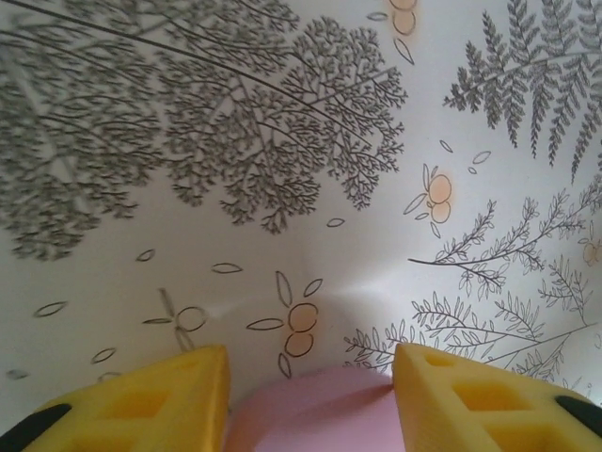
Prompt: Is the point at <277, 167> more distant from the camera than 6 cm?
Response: Yes.

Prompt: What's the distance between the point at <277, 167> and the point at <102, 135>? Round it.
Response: Roughly 4 cm.

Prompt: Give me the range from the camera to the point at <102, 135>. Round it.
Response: Roughly 8 cm.

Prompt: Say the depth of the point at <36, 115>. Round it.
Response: Roughly 7 cm.

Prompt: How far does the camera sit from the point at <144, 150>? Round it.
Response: Roughly 8 cm.

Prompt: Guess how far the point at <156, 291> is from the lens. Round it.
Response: Roughly 9 cm.

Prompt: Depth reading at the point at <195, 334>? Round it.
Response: Roughly 9 cm.

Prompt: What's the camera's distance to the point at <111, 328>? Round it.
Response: Roughly 8 cm.

